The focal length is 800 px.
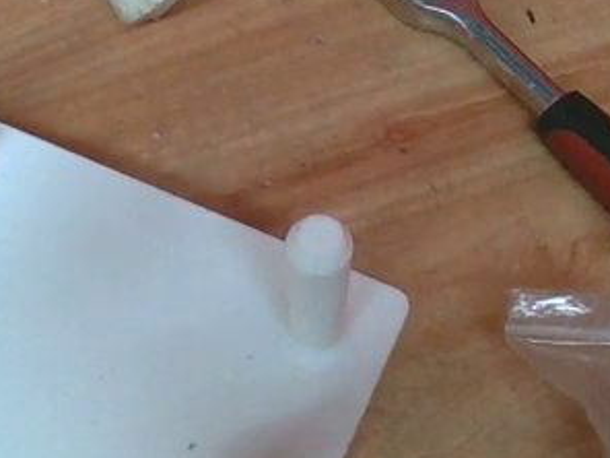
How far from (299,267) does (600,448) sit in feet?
0.340

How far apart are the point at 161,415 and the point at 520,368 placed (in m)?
0.099

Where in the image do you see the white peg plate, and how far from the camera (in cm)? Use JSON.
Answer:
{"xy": [81, 355], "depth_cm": 21.2}

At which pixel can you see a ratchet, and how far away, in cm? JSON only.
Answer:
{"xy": [532, 89], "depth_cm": 25.2}

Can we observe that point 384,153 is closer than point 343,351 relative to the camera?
No

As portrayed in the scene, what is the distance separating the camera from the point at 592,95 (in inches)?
10.41

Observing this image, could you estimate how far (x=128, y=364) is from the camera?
8.30 inches

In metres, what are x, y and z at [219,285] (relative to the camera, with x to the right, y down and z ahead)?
(-0.024, 0.016, 0.220)

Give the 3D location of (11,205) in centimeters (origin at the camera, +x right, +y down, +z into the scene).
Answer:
(-8.8, -0.7, 23.1)

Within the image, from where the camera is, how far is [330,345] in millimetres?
211

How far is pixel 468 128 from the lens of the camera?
0.851 feet

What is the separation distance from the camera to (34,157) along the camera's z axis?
238 millimetres

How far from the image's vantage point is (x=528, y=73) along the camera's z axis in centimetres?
25.3

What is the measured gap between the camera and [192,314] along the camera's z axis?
21.7cm

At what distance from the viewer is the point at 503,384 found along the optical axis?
225 mm

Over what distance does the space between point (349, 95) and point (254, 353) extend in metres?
0.097

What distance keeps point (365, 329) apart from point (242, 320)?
0.108 ft

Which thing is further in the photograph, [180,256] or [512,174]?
[512,174]

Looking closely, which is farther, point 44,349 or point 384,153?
point 384,153
